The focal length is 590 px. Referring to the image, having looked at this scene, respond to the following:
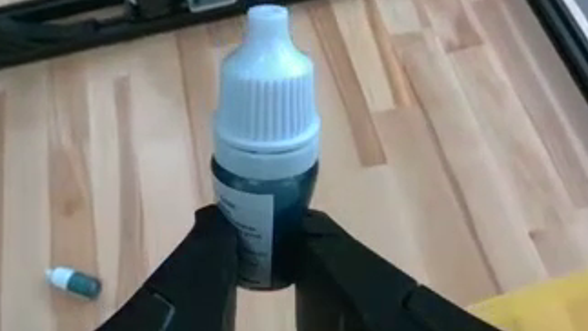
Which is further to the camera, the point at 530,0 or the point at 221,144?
the point at 530,0

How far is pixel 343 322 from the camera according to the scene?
80mm

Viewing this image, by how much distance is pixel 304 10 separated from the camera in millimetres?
622

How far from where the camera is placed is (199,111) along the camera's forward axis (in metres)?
0.568

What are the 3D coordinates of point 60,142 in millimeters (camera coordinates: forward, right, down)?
(555, -228, -22)

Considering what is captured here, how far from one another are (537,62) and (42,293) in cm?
49.5

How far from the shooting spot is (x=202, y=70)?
590 millimetres

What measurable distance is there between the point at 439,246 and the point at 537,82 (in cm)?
19.0

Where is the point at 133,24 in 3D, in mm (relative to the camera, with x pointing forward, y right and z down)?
(601, -169, -148)

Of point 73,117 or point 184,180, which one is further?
point 73,117

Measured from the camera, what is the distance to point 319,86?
22.71 inches

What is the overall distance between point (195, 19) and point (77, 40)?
0.416 feet

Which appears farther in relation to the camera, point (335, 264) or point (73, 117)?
point (73, 117)

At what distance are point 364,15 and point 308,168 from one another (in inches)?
21.54

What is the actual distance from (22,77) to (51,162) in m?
0.117

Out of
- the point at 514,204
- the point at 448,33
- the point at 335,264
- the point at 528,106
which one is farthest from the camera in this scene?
the point at 448,33

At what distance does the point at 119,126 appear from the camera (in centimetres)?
56.2

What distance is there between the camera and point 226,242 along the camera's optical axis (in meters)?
0.093

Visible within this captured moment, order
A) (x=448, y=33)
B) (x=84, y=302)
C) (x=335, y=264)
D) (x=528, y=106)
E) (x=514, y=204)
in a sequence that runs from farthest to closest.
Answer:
(x=448, y=33), (x=528, y=106), (x=514, y=204), (x=84, y=302), (x=335, y=264)

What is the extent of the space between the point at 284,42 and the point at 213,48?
53.2 centimetres

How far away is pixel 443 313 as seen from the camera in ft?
0.239

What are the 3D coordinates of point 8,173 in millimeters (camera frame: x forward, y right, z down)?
(540, -275, 8)

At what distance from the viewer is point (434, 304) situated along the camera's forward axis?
0.075 meters
